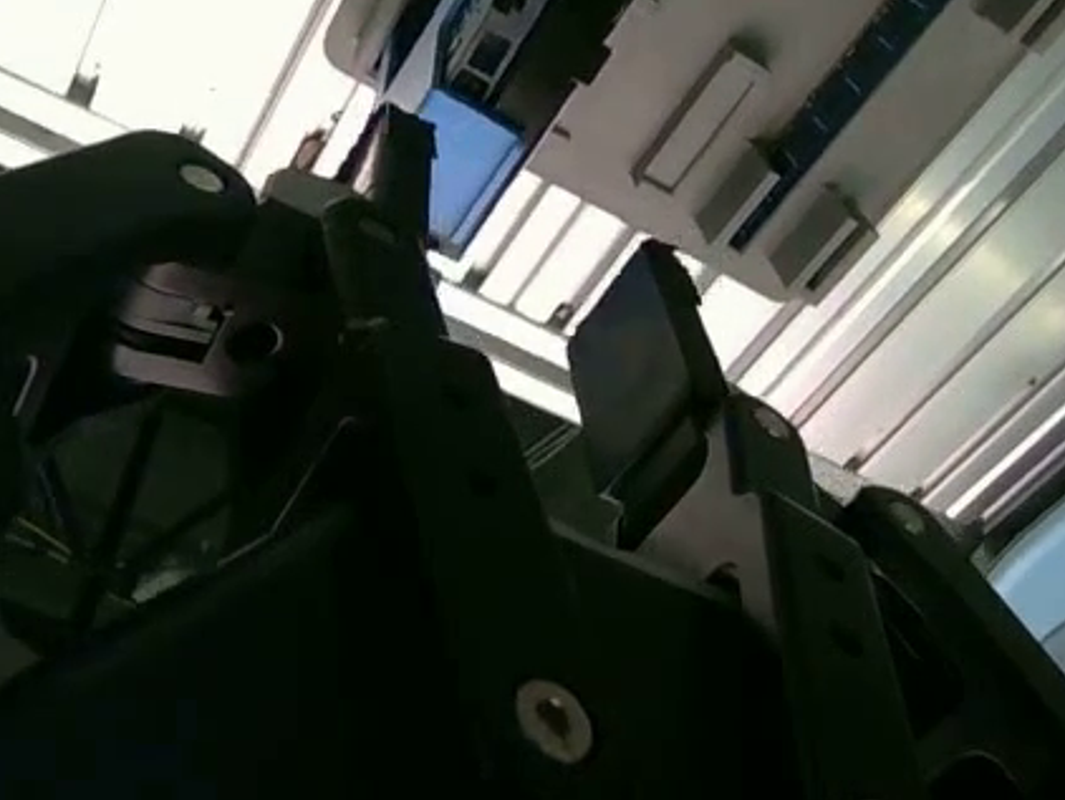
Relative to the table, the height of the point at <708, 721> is eleven inches.
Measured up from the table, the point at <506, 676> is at twelve inches.
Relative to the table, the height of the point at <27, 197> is ten inches.
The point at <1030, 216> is zero inches above the table.
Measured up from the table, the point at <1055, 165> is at zero inches.
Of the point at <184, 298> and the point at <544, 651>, the point at <184, 298> is lower.
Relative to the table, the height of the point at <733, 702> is eleven inches.
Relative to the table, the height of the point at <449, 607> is eleven inches.
